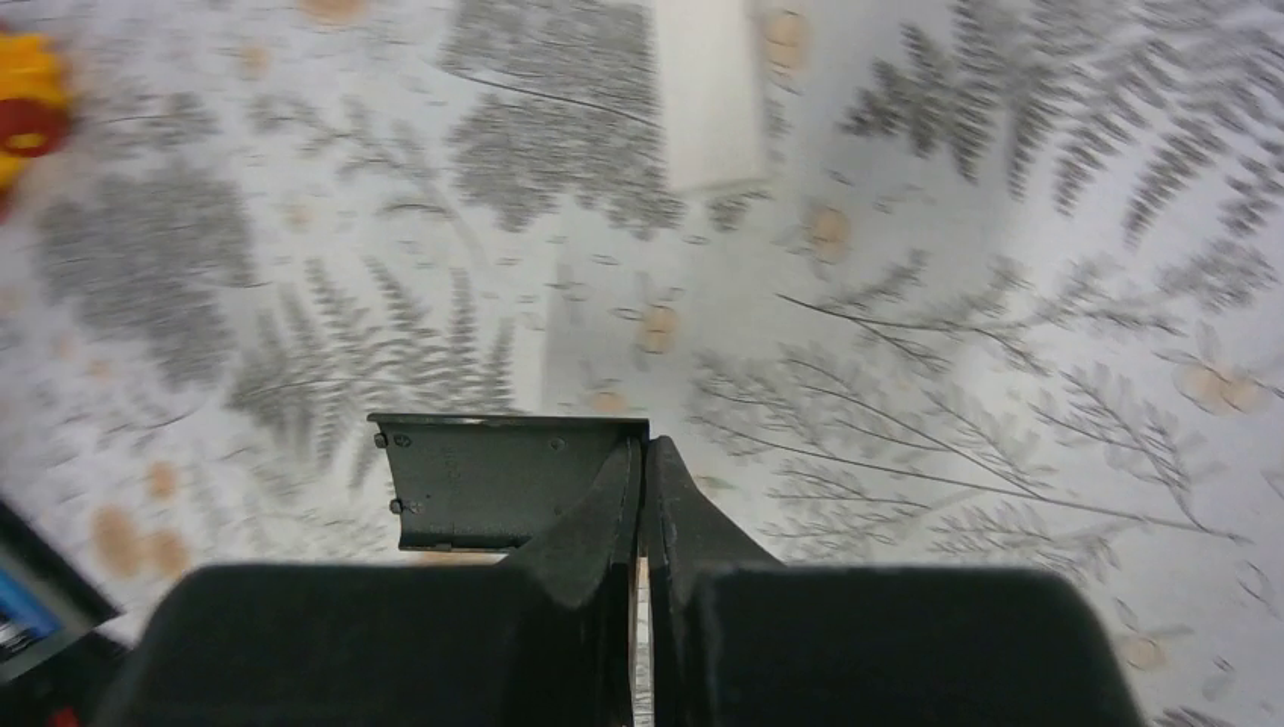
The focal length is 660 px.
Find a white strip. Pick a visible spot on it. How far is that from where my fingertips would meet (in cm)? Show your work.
Where the fingertips would meet: at (644, 451), depth ≈ 14.9 cm
White strip: at (706, 49), depth ≈ 17.9 cm
Ahead = object depth − fingertip depth = 17.9 − 14.9 = 3.0 cm
Right of the fingertips ≈ 1.7 cm
Down from the fingertips ≈ -10.6 cm
Straight-line distance = √(ahead² + right² + down²) = √(3.0² + 1.7² + (-10.6)²) = 11.1 cm
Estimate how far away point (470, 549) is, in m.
0.158
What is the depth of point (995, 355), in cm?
18.6
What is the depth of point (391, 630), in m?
0.032
